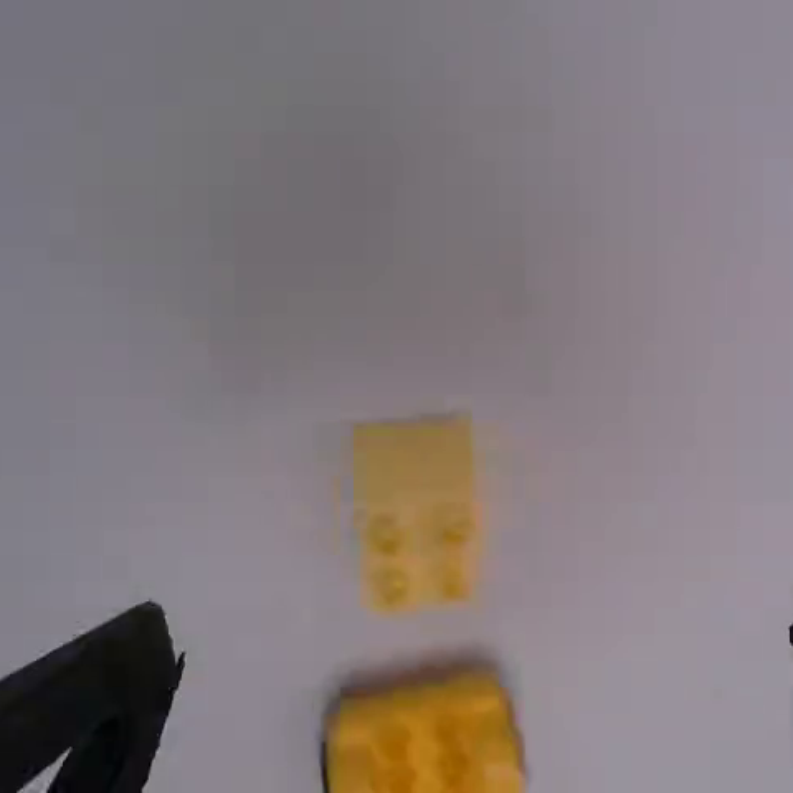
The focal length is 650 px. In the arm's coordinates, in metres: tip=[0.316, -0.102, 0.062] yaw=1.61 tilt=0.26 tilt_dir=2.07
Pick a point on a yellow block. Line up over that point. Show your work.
Yellow block: pixel (415, 514)
Going straight down, the gripper lands at: (414, 423)
Error right in the image ≈ -0.003 m
Error up in the image ≈ -0.019 m
Image right, in the arm's axes = (cos(yaw), sin(yaw)) = (cos(1.61), sin(1.61)) = (-0.039, 0.999)
Image up, in the arm's axes = (-sin(yaw), cos(yaw)) = (-0.999, -0.039)
Move = error right × image right + error up × image up = -0.003 × (-0.039, 0.999) + (-0.019) × (-0.999, -0.039) = (0.019, -0.002) m
New position = tip + move = (0.316, -0.102) + (0.019, -0.002) = (0.335, -0.104) m
Distance to move = √(0.019² + (-0.002)²) = 0.019 m
Lined up before moving (within 0.02 m)? 0.019 < 0.02, so yes
